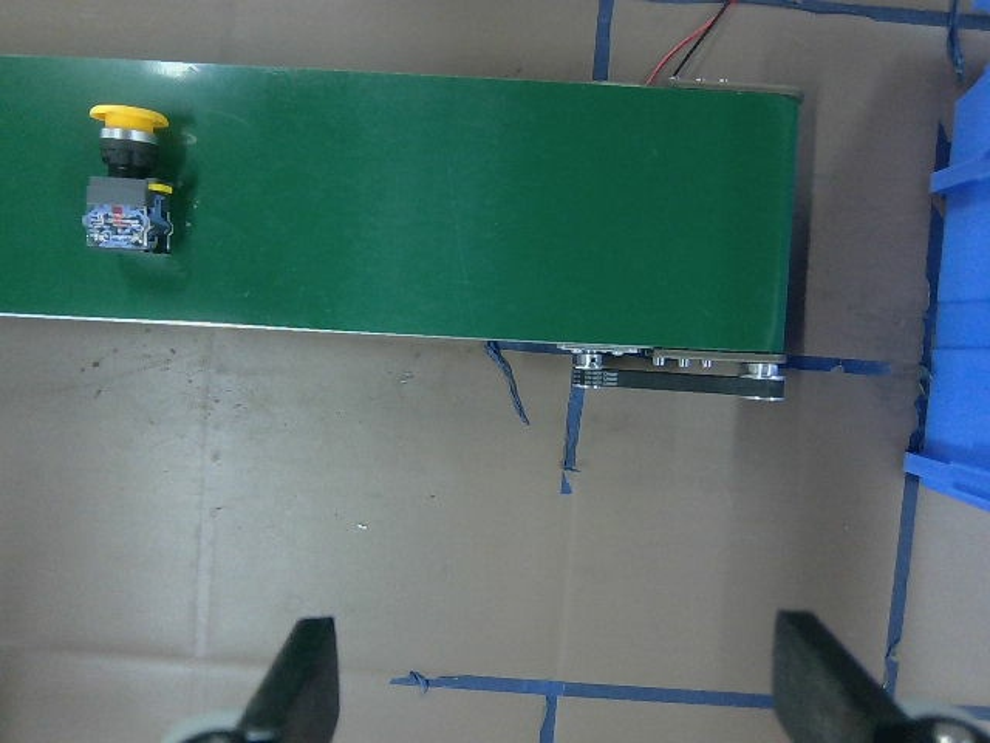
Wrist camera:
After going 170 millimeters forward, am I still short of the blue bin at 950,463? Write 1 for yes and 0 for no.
1
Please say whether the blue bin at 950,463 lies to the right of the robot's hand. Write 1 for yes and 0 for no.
1
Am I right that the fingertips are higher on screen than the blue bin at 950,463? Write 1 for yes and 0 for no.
0
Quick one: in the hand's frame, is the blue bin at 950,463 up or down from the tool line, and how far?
32 millimeters down
